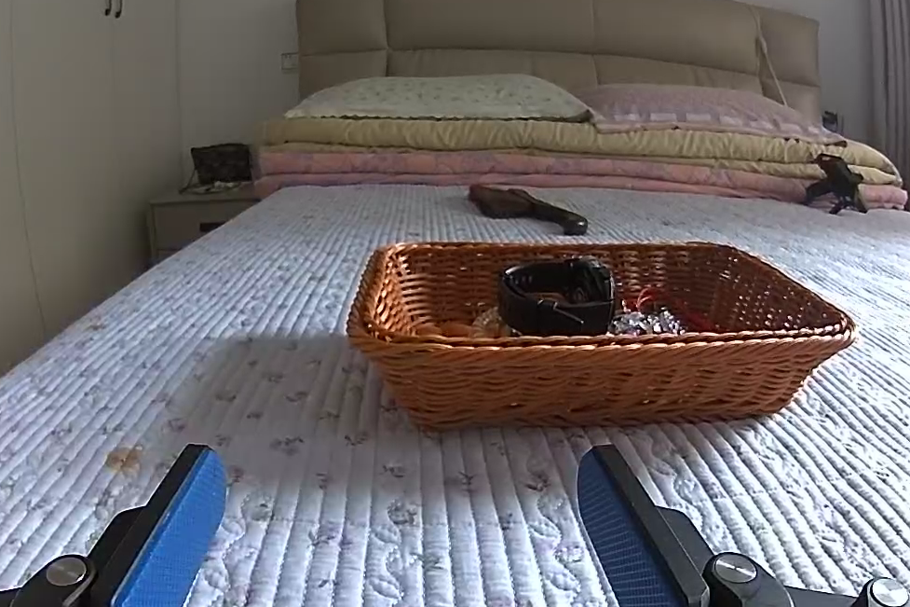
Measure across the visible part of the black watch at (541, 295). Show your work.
Real size ≈ 6.9 cm
Opposite edges: (496, 295), (616, 295)
Size in pixels = 616 - 496 = 120 px
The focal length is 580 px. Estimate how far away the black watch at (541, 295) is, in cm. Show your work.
Depth = focal length * real size / size in pixels = 580 * 6.9 / 120 = 33.4 cm
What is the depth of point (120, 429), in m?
0.295
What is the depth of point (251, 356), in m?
0.388
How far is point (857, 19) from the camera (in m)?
1.615
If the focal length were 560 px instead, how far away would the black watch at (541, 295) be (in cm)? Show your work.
Depth = focal length * real size / size in pixels = 560 * 6.9 / 120 = 32.2 cm
